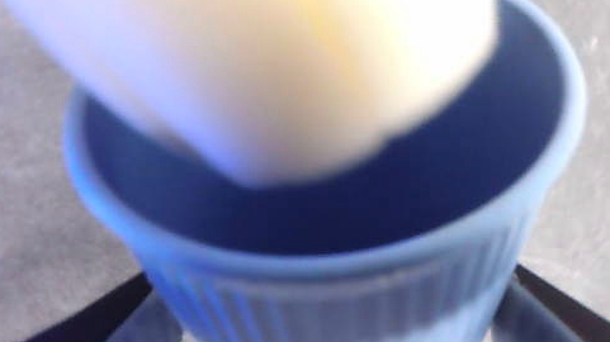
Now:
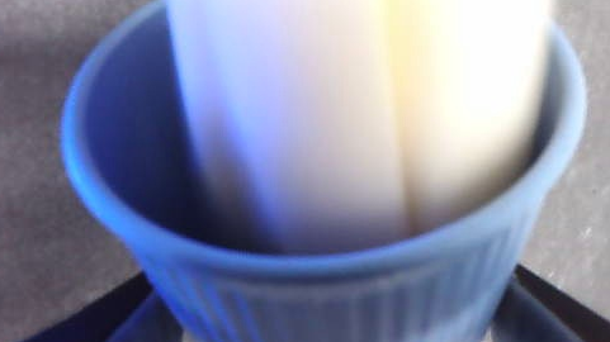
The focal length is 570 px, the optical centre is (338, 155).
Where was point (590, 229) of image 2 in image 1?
[596, 42]
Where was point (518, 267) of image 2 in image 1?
on the gripper
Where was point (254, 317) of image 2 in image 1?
on the gripper
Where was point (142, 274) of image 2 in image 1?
on the gripper
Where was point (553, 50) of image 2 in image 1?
moved
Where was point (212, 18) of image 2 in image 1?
out of view
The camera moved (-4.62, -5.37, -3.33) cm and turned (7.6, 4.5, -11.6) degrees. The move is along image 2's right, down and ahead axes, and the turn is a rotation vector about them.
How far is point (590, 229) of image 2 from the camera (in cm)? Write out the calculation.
Match in image 1: (596, 42)
Lens distortion: small
With the camera's turn undone = (596, 42) rotated by (-7.6, -4.5, 11.6) degrees = (551, 168)
Parallax in y = 168 − 229 = -61 px
Pixels from centre = 168 − 155 = 13 px
Depth = (focal length × move down − pixels from centre × move ahead) ÷ parallax = (570 × (-5.37) − 13 × (-3.33)) ÷ (-61) = (-3060.9 − (-43.29)) ÷ (-61) = -3017.61 ÷ (-61) = 49.5 cm
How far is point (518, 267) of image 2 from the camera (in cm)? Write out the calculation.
Match in image 1: it moves with the camera, so can't triangulate
Depth by eye ≈ 10.7 cm
